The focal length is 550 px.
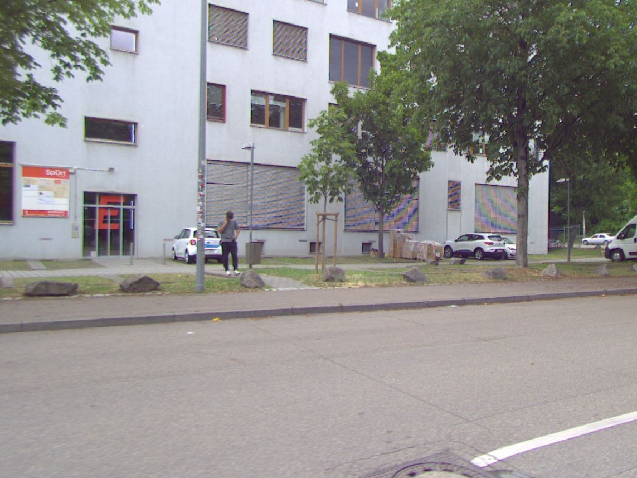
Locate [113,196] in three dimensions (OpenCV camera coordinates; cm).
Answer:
(-966, -194, 2696)

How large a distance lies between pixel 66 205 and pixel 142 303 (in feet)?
60.8

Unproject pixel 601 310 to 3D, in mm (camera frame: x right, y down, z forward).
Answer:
(5378, 1315, 10049)

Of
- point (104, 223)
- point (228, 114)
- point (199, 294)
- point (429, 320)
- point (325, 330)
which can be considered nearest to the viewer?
point (325, 330)

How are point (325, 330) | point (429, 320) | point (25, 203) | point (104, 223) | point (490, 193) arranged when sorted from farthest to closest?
1. point (490, 193)
2. point (104, 223)
3. point (25, 203)
4. point (429, 320)
5. point (325, 330)

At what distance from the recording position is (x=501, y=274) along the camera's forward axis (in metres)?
15.9

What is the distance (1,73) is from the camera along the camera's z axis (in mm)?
10665

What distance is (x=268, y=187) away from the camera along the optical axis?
30.7m

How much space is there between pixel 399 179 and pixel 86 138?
49.8 ft

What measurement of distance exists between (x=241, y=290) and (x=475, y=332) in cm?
529

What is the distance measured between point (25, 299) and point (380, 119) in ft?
67.2

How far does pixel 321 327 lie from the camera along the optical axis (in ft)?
26.7

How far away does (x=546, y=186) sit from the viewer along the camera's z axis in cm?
4914

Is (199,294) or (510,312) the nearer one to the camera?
(510,312)

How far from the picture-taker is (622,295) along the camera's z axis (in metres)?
12.6

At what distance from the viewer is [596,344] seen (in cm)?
705

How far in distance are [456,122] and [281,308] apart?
12.5 meters

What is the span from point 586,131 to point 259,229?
17097 mm

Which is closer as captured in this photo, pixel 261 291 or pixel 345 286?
pixel 261 291

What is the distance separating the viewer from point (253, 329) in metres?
7.86

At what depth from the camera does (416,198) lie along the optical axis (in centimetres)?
3580

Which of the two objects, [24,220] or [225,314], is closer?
[225,314]

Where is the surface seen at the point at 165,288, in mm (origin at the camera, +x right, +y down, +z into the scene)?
(-3035, 938, 11281)
